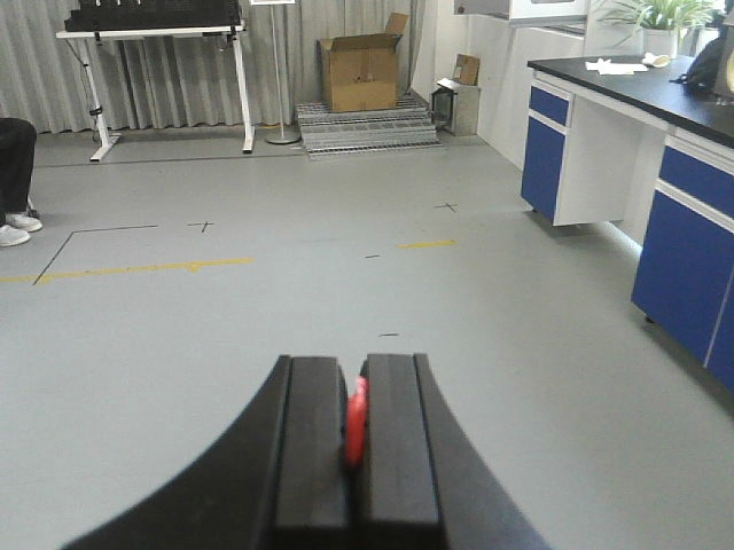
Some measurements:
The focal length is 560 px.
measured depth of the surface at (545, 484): 137 cm
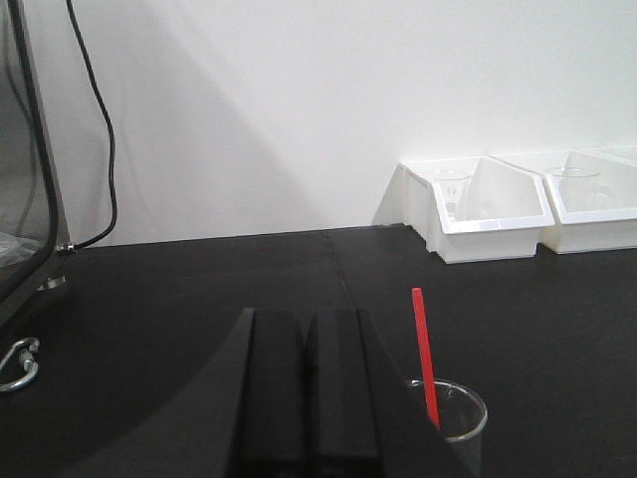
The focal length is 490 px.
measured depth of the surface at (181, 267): 73 cm
